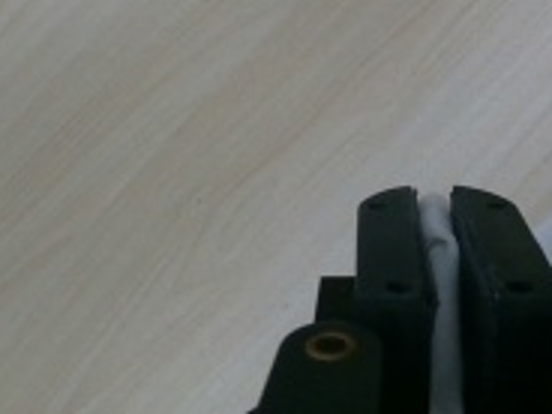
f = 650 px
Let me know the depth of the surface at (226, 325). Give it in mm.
270 millimetres
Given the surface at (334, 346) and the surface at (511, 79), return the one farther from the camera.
the surface at (511, 79)
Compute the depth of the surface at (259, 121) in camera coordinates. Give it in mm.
275 millimetres
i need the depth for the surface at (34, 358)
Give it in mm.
298 millimetres
